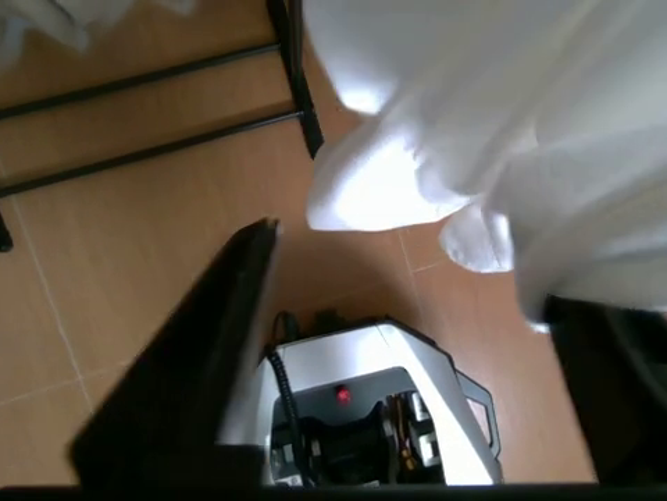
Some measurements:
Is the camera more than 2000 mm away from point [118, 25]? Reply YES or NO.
NO

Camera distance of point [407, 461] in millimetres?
1006

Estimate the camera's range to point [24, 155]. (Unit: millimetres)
1056

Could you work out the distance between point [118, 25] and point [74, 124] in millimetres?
251

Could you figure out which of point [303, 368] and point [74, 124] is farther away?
point [74, 124]

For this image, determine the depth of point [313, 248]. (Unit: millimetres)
1142

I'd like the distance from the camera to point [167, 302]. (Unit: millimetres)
1132

